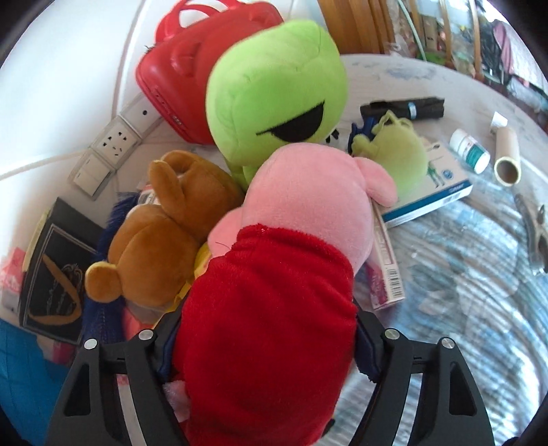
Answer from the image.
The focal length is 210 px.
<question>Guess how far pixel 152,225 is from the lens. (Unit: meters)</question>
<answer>0.172 meters, roughly.</answer>
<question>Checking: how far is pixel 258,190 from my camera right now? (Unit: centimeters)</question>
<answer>It's roughly 10.4 centimeters from the lens.</answer>
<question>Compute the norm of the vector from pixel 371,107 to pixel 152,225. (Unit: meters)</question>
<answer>roughly 0.321 meters</answer>
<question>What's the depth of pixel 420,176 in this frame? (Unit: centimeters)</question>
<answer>14.4 centimeters.</answer>
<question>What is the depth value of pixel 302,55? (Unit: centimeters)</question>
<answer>Maybe 9.7 centimeters.</answer>
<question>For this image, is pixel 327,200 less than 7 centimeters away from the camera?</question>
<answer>No.</answer>
